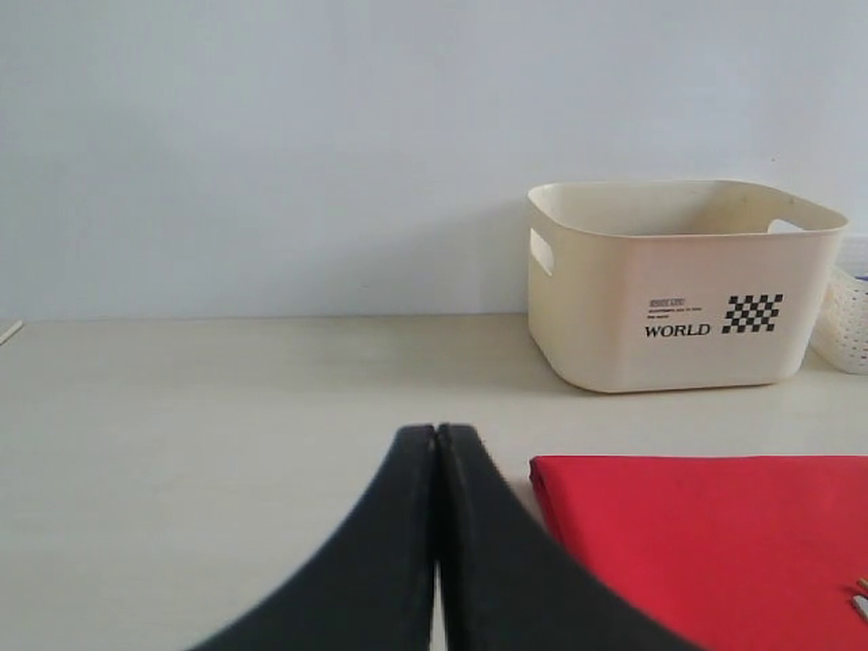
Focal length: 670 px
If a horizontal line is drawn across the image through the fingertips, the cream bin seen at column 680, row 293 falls above it.
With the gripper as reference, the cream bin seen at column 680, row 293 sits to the right.
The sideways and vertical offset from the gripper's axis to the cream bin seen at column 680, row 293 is 193mm right and 111mm down.
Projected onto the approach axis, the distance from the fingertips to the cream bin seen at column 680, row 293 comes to 390mm.
